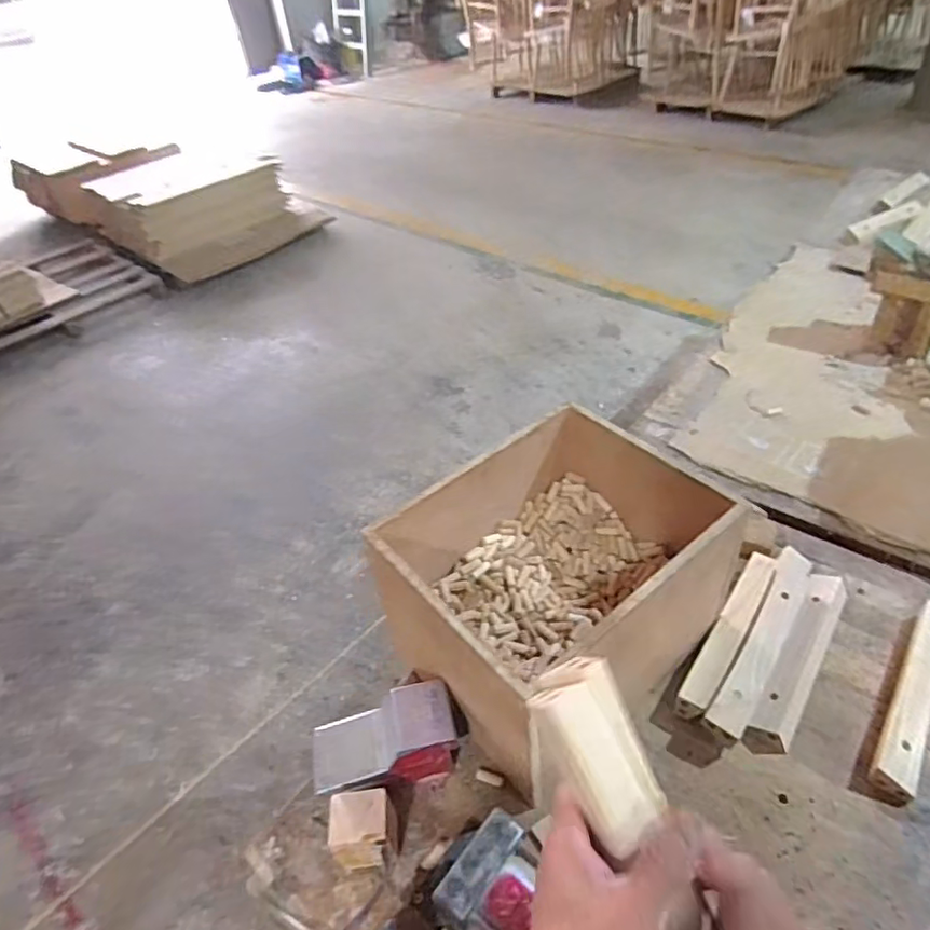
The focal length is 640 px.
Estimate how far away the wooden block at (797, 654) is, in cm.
76.6
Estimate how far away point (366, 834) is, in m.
0.615
